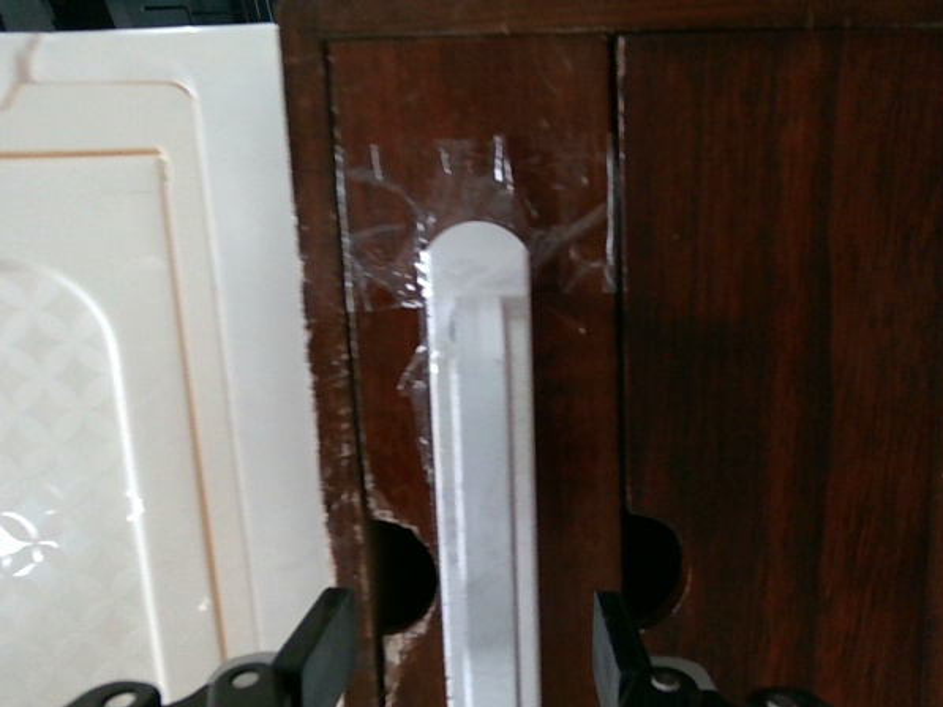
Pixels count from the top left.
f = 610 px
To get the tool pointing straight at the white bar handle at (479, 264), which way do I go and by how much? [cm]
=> Right by 0.4cm / up by 8.5cm.
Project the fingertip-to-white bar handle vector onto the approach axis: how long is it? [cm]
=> 2.5cm.
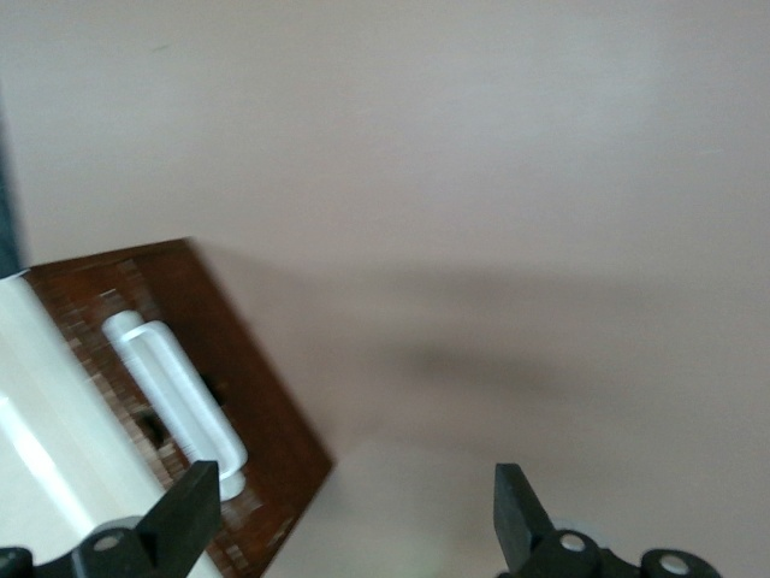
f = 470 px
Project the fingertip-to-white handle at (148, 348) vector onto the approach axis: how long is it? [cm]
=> 27.5cm.
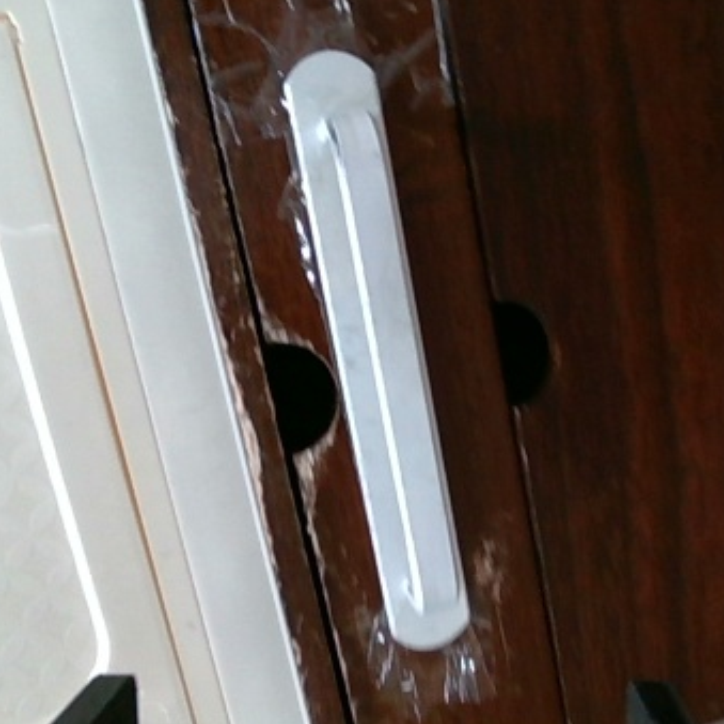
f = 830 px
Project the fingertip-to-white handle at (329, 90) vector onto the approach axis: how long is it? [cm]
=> 12.6cm.
